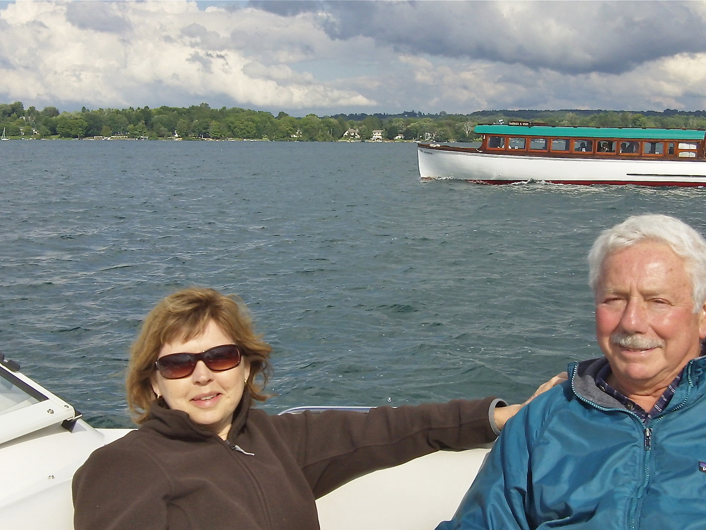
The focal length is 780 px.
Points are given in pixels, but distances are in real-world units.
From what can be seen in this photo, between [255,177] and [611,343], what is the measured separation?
45912 millimetres

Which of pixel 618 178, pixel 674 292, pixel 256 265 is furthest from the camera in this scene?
pixel 618 178

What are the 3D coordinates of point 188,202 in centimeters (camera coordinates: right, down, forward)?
(-629, -238, 3041)

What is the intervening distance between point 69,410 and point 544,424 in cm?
188

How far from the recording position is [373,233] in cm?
2128

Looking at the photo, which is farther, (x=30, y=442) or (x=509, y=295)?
(x=509, y=295)

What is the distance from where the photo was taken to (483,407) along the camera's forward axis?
287cm

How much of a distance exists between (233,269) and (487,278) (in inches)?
196

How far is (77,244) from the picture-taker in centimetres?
1878

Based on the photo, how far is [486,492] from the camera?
8.15 feet

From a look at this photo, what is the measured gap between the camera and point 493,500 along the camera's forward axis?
245 cm

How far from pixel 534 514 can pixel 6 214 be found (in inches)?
1002

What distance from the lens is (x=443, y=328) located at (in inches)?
414

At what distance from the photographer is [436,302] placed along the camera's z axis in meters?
12.2

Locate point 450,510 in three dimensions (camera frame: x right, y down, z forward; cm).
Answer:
(37, 93, 297)

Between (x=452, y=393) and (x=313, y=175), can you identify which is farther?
(x=313, y=175)

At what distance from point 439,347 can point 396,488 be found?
21.7ft

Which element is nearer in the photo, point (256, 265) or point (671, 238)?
point (671, 238)

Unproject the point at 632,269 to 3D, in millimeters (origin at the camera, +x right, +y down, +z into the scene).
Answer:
(863, 13, 2382)

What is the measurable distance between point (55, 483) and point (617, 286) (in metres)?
2.00

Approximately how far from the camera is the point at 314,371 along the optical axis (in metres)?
8.75

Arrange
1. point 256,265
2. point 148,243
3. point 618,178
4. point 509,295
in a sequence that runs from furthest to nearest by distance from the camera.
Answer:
point 618,178
point 148,243
point 256,265
point 509,295

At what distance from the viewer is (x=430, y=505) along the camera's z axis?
2.99 m
